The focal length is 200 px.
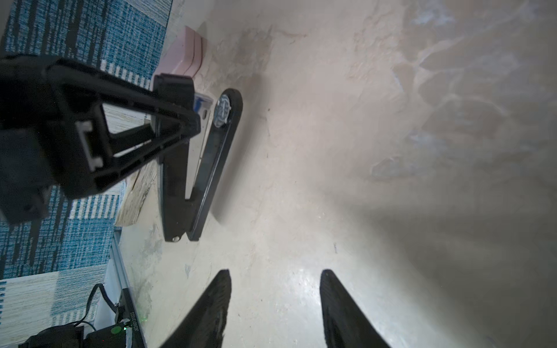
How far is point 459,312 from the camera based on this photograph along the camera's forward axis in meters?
0.095

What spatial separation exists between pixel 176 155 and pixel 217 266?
0.437ft

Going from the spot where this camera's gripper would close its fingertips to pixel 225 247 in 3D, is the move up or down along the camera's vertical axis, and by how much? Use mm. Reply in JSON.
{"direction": "down", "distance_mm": 30}

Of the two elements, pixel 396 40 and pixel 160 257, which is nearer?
pixel 396 40

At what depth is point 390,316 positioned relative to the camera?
11.3 cm

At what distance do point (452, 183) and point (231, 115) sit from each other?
6.22 inches

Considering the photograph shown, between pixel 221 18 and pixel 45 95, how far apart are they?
10.82 inches

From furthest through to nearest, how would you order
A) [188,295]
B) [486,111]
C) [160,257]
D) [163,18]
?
1. [163,18]
2. [160,257]
3. [188,295]
4. [486,111]

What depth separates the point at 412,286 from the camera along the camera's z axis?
0.108 metres

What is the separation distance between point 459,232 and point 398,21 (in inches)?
4.96

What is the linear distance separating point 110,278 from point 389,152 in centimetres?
73.5

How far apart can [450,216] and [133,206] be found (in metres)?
0.512

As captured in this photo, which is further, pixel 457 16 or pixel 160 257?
pixel 160 257

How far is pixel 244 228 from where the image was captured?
0.204 metres

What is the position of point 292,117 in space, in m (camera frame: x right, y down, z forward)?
(0.015, -0.046, 0.179)

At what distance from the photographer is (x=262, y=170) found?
0.645 feet

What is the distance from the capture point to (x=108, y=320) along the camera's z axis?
491 mm

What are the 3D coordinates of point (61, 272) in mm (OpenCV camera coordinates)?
(-579, 256, 529)

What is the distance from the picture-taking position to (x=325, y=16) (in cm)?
16.9

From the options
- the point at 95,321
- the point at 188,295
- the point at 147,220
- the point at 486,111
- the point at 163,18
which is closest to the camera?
the point at 486,111

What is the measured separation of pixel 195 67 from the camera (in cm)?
32.0

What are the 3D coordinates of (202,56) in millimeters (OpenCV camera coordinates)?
(-121, -177, 323)

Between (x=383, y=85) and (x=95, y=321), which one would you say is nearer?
(x=383, y=85)

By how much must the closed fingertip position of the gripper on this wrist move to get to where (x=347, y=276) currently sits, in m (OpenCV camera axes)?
(0.049, 0.016, 0.037)

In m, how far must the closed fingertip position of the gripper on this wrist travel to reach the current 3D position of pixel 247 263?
0.110

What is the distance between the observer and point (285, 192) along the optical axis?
174 mm

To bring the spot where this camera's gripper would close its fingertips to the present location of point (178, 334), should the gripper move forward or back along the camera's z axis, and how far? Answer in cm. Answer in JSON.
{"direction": "back", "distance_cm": 3.5}
